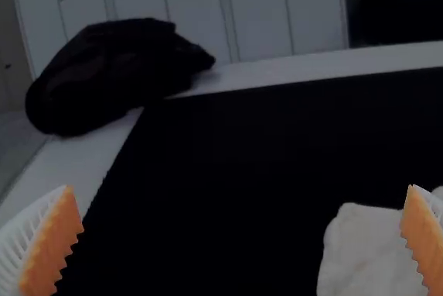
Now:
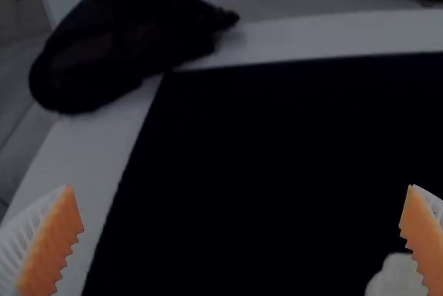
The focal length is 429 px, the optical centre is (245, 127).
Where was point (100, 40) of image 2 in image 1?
[90, 67]
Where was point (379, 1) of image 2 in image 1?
hidden
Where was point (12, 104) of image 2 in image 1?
[2, 167]
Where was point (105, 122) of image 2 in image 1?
[93, 140]
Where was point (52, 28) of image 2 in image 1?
hidden
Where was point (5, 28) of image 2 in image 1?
out of view
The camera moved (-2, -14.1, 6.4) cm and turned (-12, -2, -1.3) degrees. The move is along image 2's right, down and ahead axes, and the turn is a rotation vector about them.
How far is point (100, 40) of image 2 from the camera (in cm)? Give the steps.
In image 1: (90, 67)
Lens distortion: too large to triangulate
Depth ≈ 71.8 cm
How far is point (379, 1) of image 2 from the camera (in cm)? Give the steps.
In image 1: hidden, so can't triangulate
Depth ≈ 297.4 cm
